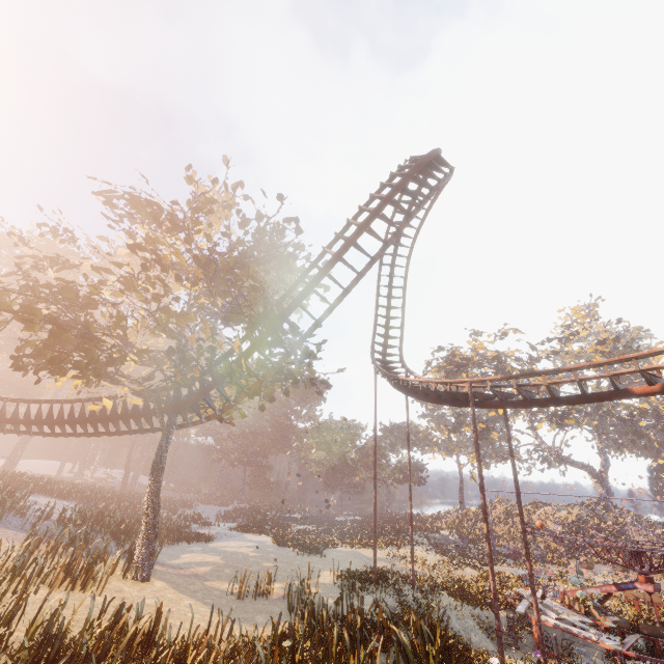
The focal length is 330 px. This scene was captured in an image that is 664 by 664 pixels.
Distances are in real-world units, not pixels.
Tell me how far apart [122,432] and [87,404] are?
1598 inches

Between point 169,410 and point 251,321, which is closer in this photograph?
point 251,321

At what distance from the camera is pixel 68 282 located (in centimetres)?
1246

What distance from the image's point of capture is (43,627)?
7.82 meters

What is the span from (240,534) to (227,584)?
1570 cm

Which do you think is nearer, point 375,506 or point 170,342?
point 375,506

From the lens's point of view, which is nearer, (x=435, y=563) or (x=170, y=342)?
(x=435, y=563)

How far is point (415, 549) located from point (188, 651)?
954 inches

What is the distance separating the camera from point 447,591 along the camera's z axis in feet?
54.7

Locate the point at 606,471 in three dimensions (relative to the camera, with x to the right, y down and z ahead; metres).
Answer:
(37.74, 19.19, 45.66)

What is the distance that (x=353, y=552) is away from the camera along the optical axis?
26.1 meters

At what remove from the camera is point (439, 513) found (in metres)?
53.7

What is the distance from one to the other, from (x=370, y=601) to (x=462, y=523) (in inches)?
1565

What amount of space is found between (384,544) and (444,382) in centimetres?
2161

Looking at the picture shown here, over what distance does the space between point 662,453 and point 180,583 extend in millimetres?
76801

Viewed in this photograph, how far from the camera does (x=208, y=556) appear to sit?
20.9m

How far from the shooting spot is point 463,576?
929 inches

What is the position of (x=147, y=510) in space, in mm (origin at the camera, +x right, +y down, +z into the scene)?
(-8325, 8090, 15008)

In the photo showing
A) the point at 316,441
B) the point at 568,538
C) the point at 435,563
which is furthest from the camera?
the point at 316,441

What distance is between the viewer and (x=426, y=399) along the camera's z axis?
17078 millimetres

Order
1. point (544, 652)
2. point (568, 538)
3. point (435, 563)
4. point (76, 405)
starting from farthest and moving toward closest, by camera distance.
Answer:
point (76, 405) → point (435, 563) → point (568, 538) → point (544, 652)

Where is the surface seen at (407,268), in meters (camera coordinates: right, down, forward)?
(5.86, -4.97, 25.88)

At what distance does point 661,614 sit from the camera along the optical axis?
17188mm
